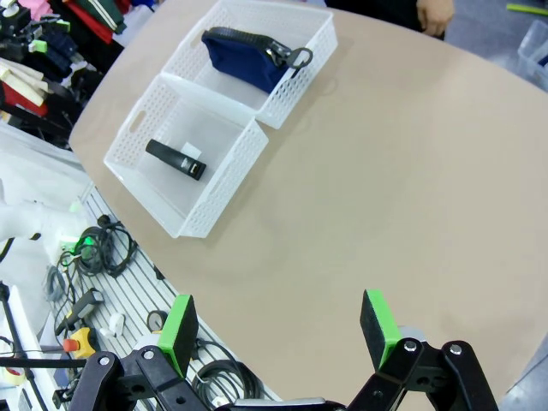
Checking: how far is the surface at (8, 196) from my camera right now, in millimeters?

It's roughly 1427 mm from the lens.

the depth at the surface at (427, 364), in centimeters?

Roughly 8.4 cm.

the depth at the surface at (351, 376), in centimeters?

35.5 cm.

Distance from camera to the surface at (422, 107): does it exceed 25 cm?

yes

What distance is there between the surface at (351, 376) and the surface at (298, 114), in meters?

I'd say 0.396 m.

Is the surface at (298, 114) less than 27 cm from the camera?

no

